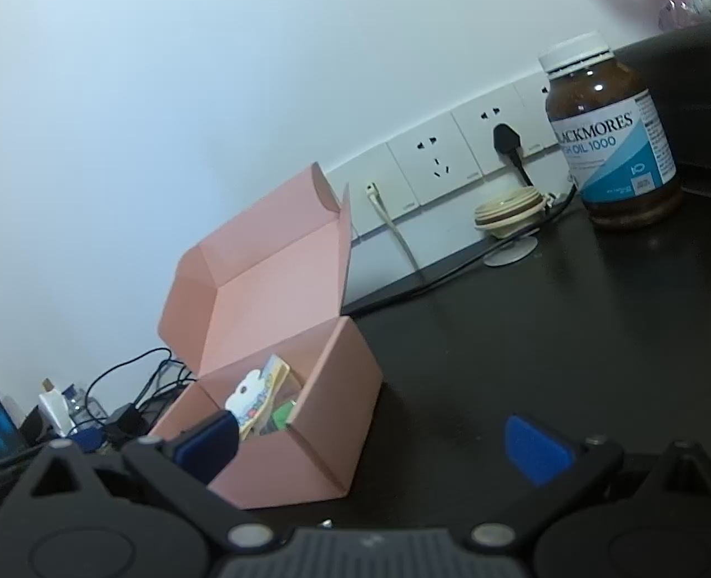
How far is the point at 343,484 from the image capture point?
8.03 inches

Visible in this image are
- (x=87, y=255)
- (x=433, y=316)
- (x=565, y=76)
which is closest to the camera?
(x=565, y=76)

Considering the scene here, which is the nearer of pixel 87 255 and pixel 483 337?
pixel 483 337

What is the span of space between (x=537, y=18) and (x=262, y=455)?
1.743 feet

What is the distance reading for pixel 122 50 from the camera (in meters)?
0.469

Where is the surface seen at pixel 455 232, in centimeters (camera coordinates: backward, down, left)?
(-48.5, -6.9, -12.1)

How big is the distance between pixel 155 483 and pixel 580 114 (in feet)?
1.109

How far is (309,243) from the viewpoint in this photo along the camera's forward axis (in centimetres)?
36.8

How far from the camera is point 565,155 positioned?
1.004ft

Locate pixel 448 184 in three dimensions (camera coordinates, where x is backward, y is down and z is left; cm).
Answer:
(-46.7, -12.5, -10.9)

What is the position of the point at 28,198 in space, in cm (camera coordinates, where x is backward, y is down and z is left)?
(-57.2, -18.1, 61.0)

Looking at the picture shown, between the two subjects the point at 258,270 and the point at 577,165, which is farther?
the point at 258,270

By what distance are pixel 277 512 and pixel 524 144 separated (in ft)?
1.467

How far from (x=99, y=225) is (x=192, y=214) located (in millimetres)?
189

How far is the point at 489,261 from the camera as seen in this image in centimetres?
39.4

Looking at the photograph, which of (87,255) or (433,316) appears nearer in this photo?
(433,316)

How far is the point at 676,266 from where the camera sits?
213 mm

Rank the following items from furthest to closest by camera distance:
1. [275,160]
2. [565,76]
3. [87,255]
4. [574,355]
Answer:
1. [87,255]
2. [275,160]
3. [565,76]
4. [574,355]

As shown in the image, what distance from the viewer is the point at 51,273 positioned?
2.018ft

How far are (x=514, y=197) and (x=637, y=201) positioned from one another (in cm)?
15.8

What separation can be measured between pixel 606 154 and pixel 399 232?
27.5 centimetres

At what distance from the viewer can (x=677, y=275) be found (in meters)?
0.206

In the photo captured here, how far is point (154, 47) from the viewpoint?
0.463 m
